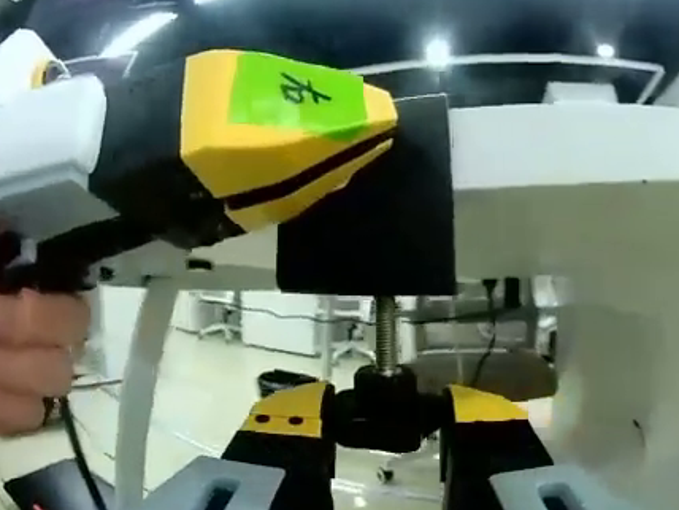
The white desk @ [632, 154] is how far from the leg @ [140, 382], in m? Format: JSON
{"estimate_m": 0.611}
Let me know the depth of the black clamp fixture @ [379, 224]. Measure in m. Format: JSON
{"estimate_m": 0.084}
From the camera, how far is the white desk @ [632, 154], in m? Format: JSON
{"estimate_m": 0.061}
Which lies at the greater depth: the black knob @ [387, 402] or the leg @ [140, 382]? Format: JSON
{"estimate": "leg"}
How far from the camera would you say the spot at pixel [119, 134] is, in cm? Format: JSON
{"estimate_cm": 5.2}
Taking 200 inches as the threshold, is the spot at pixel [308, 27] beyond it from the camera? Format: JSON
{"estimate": false}
